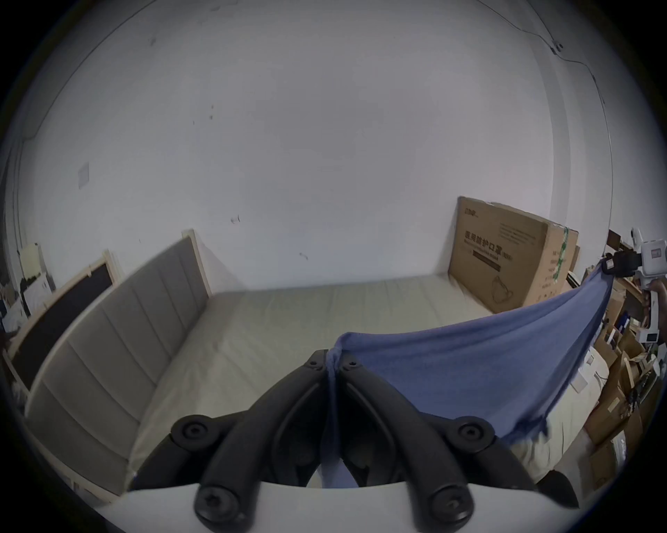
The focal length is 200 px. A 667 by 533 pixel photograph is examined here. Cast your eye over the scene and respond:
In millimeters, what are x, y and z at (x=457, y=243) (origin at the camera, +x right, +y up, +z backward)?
(772, 149, -1070)

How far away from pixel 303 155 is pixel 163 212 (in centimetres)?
83.9

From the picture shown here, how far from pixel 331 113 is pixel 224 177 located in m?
0.597

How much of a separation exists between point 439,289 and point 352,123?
0.975 metres

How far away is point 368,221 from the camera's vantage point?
991mm

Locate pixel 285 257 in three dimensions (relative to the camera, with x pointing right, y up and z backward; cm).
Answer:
(-25.7, 5.3, -101.7)

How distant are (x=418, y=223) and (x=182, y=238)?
4.165ft

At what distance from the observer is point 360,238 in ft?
3.364

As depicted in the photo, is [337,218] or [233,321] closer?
[233,321]

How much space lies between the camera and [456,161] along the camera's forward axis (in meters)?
0.890

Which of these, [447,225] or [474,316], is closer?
[474,316]

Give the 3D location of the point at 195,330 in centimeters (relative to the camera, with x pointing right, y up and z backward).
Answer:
(-63.2, -28.9, -72.8)

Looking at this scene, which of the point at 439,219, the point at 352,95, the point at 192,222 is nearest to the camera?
the point at 352,95

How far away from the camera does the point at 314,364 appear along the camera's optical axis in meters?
0.092

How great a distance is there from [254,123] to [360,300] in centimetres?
100.0

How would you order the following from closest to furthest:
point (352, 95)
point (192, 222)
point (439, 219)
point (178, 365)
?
point (178, 365) < point (352, 95) < point (192, 222) < point (439, 219)

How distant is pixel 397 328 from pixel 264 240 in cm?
75.9

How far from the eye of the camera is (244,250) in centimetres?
97.3

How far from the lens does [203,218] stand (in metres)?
0.868

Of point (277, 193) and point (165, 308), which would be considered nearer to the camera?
point (165, 308)

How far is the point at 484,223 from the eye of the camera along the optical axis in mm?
818

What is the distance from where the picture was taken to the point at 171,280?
653 mm

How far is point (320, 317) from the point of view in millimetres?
829
